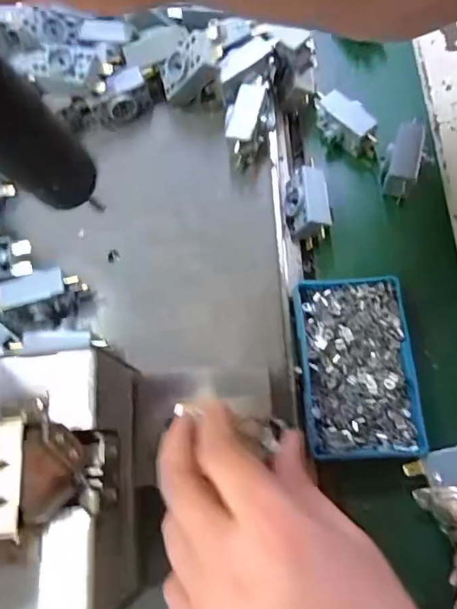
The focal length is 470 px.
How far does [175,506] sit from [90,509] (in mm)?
44

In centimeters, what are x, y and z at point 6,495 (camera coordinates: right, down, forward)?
(-9.4, 8.0, 19.6)

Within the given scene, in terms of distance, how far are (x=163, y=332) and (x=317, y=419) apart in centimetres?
11.7

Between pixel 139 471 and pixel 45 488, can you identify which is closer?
pixel 45 488

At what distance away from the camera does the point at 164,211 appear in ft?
1.14

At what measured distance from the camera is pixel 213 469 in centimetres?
19.6

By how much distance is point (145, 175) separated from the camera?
352 mm

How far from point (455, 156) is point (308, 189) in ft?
0.40

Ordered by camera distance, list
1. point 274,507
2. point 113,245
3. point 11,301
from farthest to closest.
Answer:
point 113,245
point 11,301
point 274,507

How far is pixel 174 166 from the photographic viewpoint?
35.7 cm

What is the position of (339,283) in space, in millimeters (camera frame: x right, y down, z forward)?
(74, -15, 322)

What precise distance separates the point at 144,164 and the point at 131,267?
0.08m

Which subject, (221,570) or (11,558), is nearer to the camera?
(221,570)

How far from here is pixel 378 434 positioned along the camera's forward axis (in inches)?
12.04

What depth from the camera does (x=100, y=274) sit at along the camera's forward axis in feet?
1.12

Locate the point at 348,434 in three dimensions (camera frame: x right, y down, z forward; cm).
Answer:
(7.5, 8.1, 30.4)

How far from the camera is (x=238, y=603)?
0.559 ft

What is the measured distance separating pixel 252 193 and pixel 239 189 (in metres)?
0.01

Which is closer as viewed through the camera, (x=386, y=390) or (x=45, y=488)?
(x=45, y=488)

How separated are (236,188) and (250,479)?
22.7cm

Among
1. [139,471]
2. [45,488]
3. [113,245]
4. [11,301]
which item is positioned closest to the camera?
[45,488]

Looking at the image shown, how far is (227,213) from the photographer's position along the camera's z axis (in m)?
0.35

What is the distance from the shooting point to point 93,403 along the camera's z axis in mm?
229
